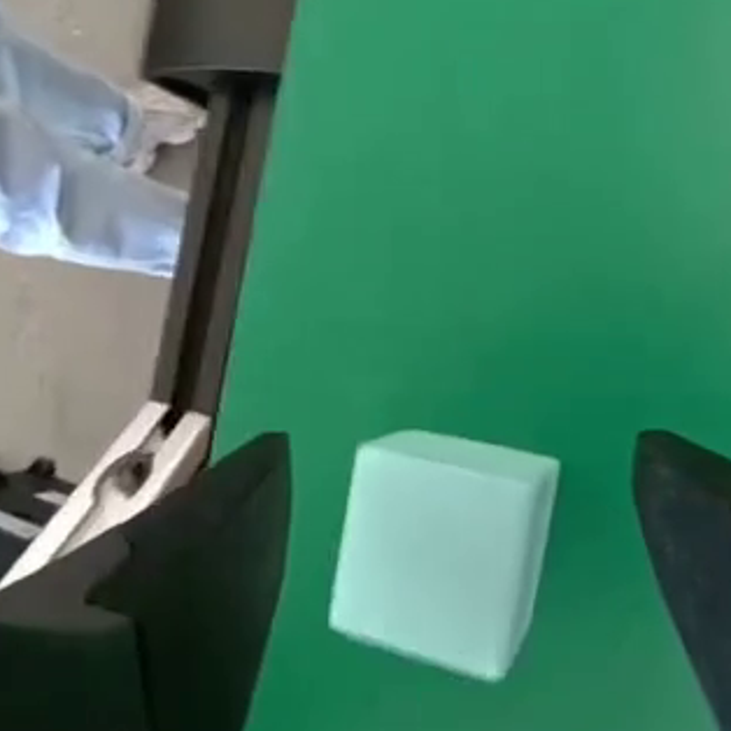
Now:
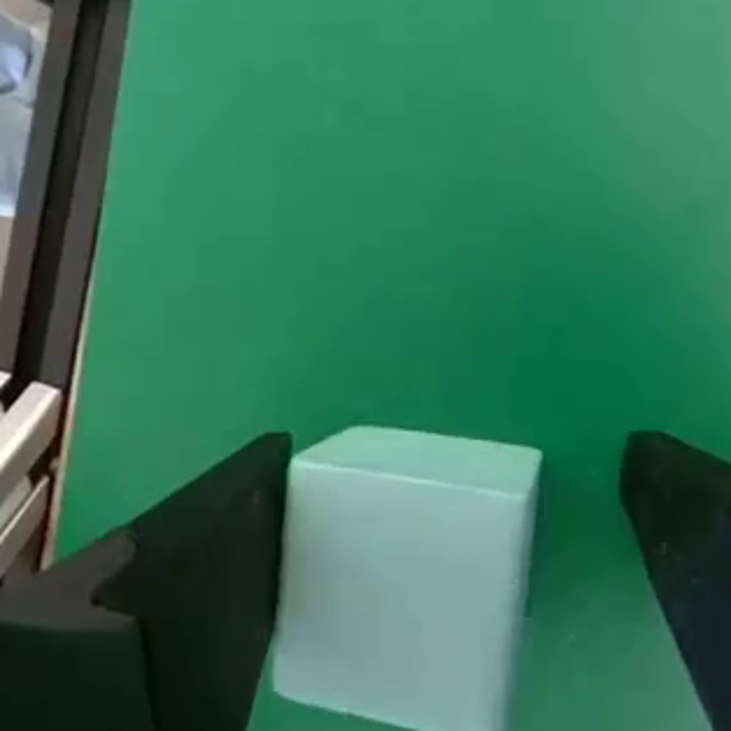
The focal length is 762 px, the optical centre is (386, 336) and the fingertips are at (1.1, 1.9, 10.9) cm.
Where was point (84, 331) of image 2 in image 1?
[228, 371]
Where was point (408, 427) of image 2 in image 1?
[454, 434]
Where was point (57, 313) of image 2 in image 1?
[207, 357]
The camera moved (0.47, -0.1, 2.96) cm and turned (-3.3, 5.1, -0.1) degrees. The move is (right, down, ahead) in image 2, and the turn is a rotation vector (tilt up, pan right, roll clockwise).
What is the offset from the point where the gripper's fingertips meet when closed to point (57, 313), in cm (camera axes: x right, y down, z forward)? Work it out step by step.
In image 1: (207, 357)
Lens distortion: small
Without the rotation = (207, 357) rotated by (3.3, -5.1, 0.1) degrees = (134, 313)
Shift in x = 134 - 57 = 77 px
Pixels from centre = 134 - 386 = -252 px
Depth = (focal length × move right - pixels from centre × move ahead) / shift = (762 × 0.47 - (-252) × 2.96) / 77 = (358.14 - (-745.92)) / 77 = 1104.06 / 77 = 14.3 cm
Right of the camera = (x - centre x) × depth / focal length = (57 - 386) × 14.3 / 762 = -6.2 cm
Down from the camera = (y - centre y) × depth / focal length = (313 - 336) × 14.3 / 762 = -0.4 cm
Offset = (right, down, depth) - fingertips = (-6.2, -0.4, 14.3) - (1.1, 1.9, 10.9) = (-7.3, -2.3, 3.4) cm
If I closed now, would that point be between the fingertips? no
